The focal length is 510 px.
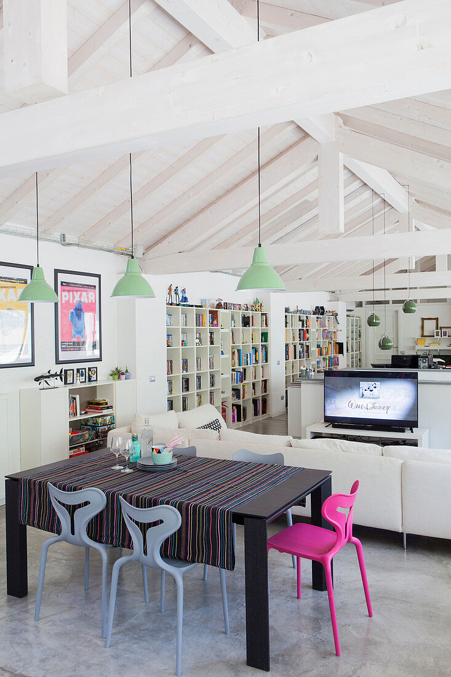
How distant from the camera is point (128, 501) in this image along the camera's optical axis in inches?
112

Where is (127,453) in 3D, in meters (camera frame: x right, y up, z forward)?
(-0.67, -0.78, 3.50)

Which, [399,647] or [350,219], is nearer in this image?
[399,647]

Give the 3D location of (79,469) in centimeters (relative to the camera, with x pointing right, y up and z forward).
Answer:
(-98, -88, 347)

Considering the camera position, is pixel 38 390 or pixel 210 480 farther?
pixel 38 390

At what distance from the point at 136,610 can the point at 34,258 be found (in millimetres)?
4034

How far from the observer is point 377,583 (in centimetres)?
340

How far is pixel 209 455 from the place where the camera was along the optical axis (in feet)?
14.7

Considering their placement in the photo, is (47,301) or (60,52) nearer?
(60,52)

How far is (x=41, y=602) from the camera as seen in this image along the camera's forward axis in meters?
3.21

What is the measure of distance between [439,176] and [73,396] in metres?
4.61

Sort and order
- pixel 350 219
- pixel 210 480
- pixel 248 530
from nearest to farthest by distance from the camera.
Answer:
1. pixel 248 530
2. pixel 210 480
3. pixel 350 219

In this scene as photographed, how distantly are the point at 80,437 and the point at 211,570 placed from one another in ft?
9.40

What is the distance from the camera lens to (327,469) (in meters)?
4.11

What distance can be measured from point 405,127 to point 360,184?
373 centimetres

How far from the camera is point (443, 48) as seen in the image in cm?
167

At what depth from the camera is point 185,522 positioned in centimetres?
269

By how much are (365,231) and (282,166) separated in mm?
4603

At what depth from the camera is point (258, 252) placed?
3732mm

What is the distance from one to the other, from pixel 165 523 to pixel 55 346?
12.8ft

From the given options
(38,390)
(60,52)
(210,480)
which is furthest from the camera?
(38,390)

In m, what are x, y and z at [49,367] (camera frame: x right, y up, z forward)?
(-2.03, -0.34, 5.94)

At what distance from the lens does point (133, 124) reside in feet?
7.04
